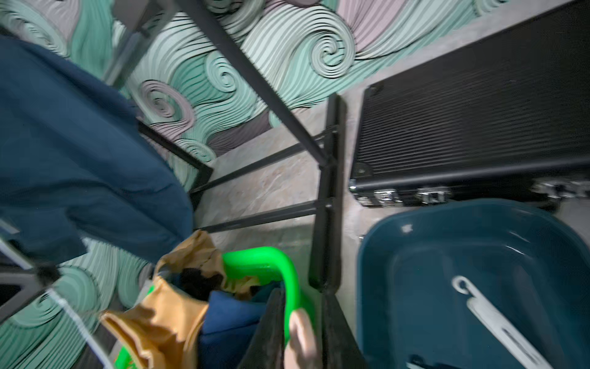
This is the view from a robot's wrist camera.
estimated 3D distance, the surface at (375, 330) to the surface at (148, 82):
84.1 centimetres
camera-to-surface at (148, 82) distance:
66.0 centimetres
real distance the surface at (500, 152) to the surface at (304, 19):
43.9 centimetres
camera range to the surface at (400, 147):
26.9 centimetres
deeper of the surface at (375, 330) and the surface at (304, 19):
the surface at (304, 19)
